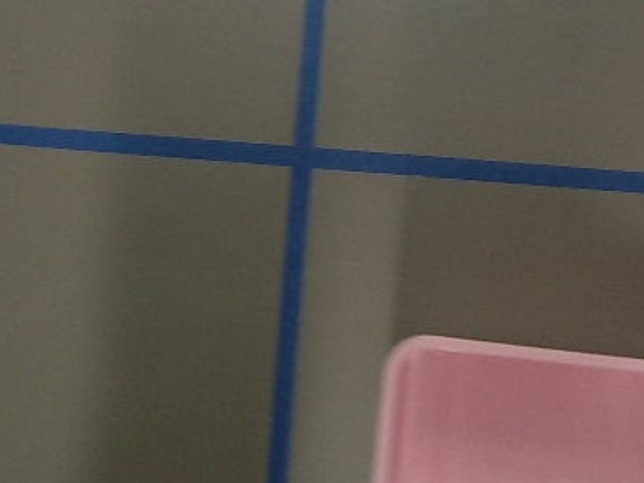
1. What's the z-distance of pixel column 443, row 137 from the camera in cm?
Depth: 38.6 cm.
2. What is the depth value of pixel column 184, row 139 in cm?
Somewhere near 39.8 cm.
3. i need the depth for pixel column 252, row 172
Use cm.
It's 39.4 cm away.
4. Distance from pixel column 184, row 139 to pixel column 51, row 30 in cm?
8.8 cm or so.
5. Give me the range from the camera to pixel column 611, row 455. Use cm.
Maybe 37.1 cm.
